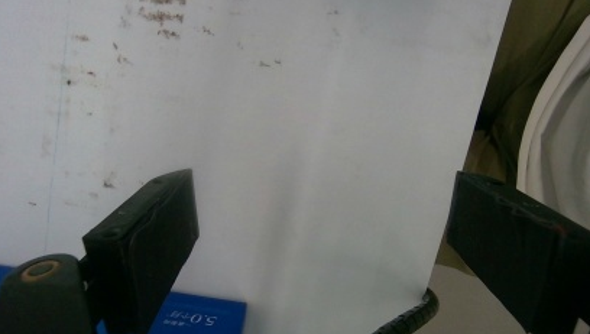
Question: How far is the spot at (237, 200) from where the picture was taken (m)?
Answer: About 0.235 m.

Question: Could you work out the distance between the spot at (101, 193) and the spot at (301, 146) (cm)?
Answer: About 15.2 cm.

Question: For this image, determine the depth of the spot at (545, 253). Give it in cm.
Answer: About 6.4 cm.

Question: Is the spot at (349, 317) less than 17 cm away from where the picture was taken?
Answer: No.

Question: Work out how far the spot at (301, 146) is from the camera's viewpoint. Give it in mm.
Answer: About 232 mm.

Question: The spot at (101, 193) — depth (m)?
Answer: About 0.229 m.

